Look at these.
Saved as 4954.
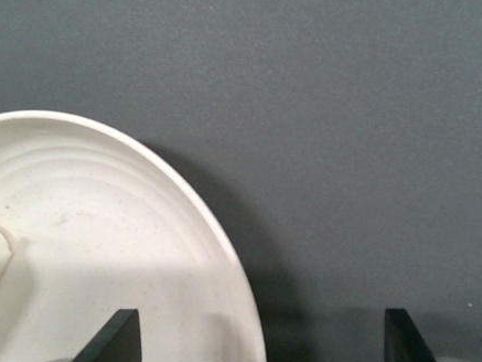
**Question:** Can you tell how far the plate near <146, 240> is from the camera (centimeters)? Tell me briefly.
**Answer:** The depth of the plate near <146, 240> is 18.8 centimetres.

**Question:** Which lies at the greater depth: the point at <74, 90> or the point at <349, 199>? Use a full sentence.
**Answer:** Of the point at <74, 90> and the point at <349, 199>, the more remote from the camera is the point at <74, 90>.

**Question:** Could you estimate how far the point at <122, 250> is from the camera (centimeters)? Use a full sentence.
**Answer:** The point at <122, 250> has a depth from the camera of 19.2 centimetres.

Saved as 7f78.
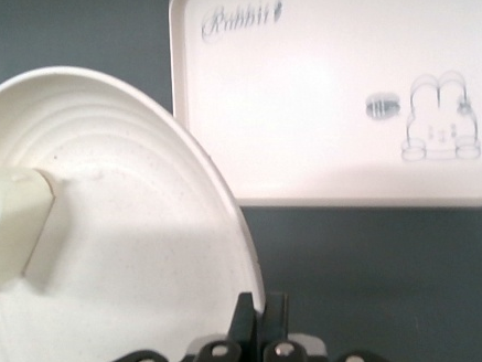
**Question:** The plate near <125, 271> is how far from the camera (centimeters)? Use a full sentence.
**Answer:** The distance from the camera to the plate near <125, 271> is 20.4 centimetres.

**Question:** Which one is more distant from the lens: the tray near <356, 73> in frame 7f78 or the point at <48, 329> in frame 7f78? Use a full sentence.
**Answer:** Seen from the camera, of the tray near <356, 73> in frame 7f78 and the point at <48, 329> in frame 7f78 the further one is the tray near <356, 73> in frame 7f78.

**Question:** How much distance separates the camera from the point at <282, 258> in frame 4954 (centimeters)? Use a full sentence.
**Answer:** The distance between the lens and the point at <282, 258> in frame 4954 is 17.4 centimetres.

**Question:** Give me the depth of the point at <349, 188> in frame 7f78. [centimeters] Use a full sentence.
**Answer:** The point at <349, 188> in frame 7f78 lies at roughly 35.5 centimetres from the camera.

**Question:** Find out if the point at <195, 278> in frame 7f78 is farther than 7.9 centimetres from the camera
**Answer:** yes

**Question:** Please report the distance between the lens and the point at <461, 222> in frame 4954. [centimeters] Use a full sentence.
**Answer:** The point at <461, 222> in frame 4954 is at a depth of 15.2 centimetres.

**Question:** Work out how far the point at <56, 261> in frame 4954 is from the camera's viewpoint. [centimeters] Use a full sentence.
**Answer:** Measured from the camera, the point at <56, 261> in frame 4954 is 20.2 centimetres away.

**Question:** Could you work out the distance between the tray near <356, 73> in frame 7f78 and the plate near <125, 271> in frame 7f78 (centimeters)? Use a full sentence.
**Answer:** The real-world distance between the tray near <356, 73> in frame 7f78 and the plate near <125, 271> in frame 7f78 is approximately 24.4 centimetres.

